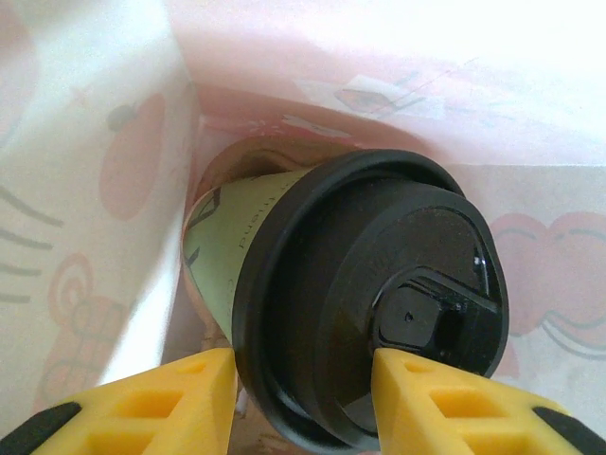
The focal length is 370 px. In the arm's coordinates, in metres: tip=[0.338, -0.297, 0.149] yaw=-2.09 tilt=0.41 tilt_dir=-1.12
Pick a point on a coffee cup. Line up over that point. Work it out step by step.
Coffee cup: at (346, 308)
Going straight down, the gripper lands at: (303, 366)
Offset right in the image ≈ 0.009 m
Offset up in the image ≈ 0.017 m
Image right, in the arm's axes = (cos(yaw), sin(yaw)) = (cos(-2.09), sin(-2.09)) = (-0.496, -0.868)
Image up, in the arm's axes = (-sin(yaw), cos(yaw)) = (0.868, -0.496)
Move = offset right × image right + offset up × image up = 0.009 × (-0.496, -0.868) + 0.017 × (0.868, -0.496) = (0.010, -0.016) m
New position = tip + move = (0.338, -0.297) + (0.010, -0.016) = (0.348, -0.313) m
Length of the move = √(0.010² + (-0.016)²) = 0.019 m
Lined up already (within 0.02 m)? 0.019 < 0.02, so yes
